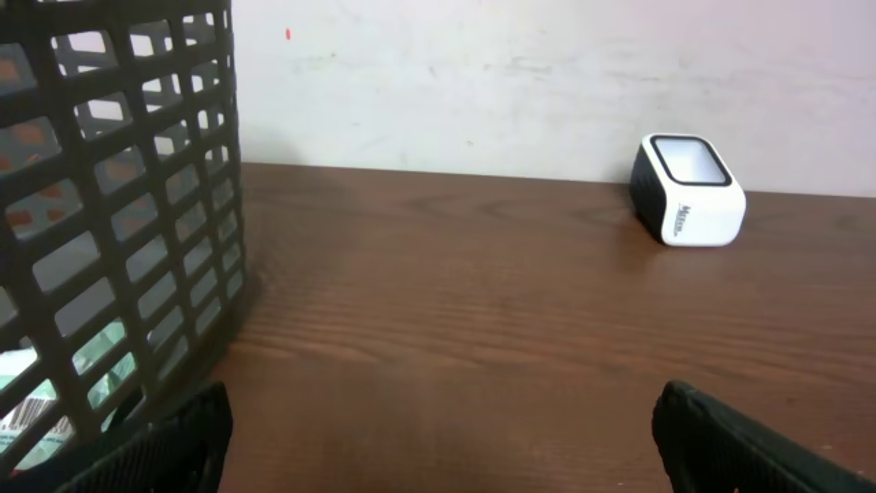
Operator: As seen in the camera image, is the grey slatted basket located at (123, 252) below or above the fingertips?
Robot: Above.
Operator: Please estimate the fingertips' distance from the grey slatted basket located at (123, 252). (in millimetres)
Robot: 174 mm.
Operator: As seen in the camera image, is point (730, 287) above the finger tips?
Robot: Yes.
